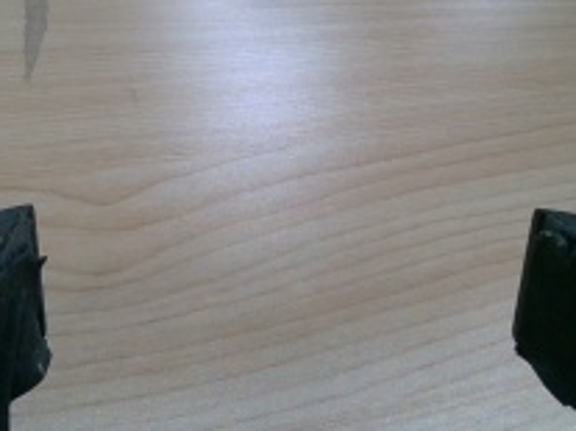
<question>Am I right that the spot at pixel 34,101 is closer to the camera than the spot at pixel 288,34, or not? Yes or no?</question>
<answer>Yes</answer>
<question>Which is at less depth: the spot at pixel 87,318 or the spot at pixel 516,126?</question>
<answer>spot at pixel 87,318</answer>
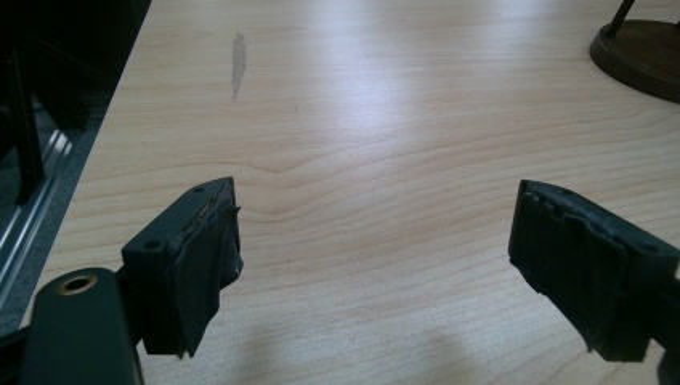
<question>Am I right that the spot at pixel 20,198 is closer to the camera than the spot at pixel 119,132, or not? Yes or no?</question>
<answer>No</answer>
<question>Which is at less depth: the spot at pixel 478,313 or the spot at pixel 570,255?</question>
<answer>spot at pixel 570,255</answer>
